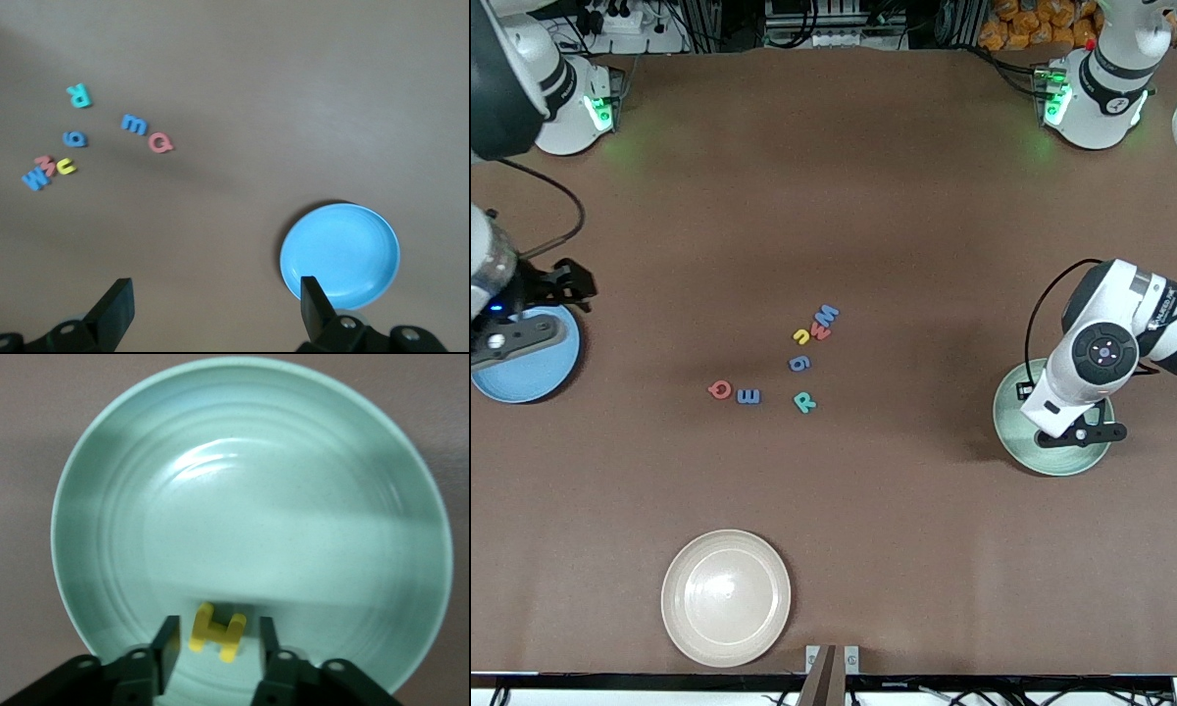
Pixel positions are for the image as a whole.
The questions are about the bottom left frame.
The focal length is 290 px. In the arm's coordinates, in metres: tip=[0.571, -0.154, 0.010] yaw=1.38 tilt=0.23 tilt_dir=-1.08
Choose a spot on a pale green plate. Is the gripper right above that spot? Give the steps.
Pale green plate: pixel (250, 494)
Where the gripper would land: (219, 637)
Gap right in the picture ≈ 0.018 m
Gap up in the picture ≈ 0.083 m
Picture right, in the arm's axes = (cos(yaw), sin(yaw)) = (cos(1.38), sin(1.38)) = (0.190, 0.982)
Picture up, in the arm's axes = (-sin(yaw), cos(yaw)) = (-0.982, 0.190)
Move = gap right × picture right + gap up × picture up = 0.018 × (0.190, 0.982) + 0.083 × (-0.982, 0.190) = (-0.078, 0.033) m
New position = tip + move = (0.571, -0.154) + (-0.078, 0.033) = (0.493, -0.121) m
Length of the move = √((-0.078)² + 0.033²) = 0.085 m
Lined up (within 0.02 m)? 0.085 ≥ 0.02, so no
